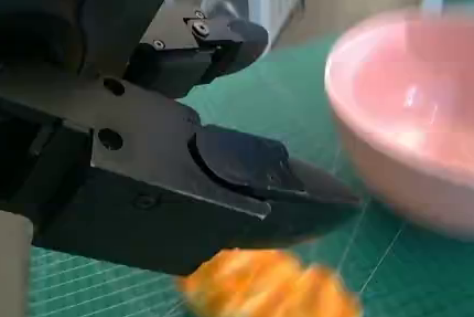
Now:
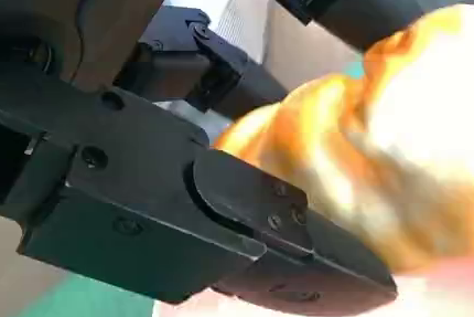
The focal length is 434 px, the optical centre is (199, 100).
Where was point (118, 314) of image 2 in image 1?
[217, 106]
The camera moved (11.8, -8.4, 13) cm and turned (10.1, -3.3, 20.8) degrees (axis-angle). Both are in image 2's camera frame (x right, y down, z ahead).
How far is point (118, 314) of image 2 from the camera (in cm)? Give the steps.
In image 1: (217, 106)
Lens distortion: small
Corrected for the turn = (217, 106) rotated by (-10.1, 3.3, -20.8) degrees = (257, 170)
Disparity in y = 170 - 314 = -144 px
Pixels from centre = 170 - 100 = 70 px
Depth = (focal length * move down - pixels from centre * move ahead) / disparity = (434 * (-8.4) - 70 * 13) / (-144) = (-3645.6 - 910) / (-144) = -4555.6 / (-144) = 31.6 cm
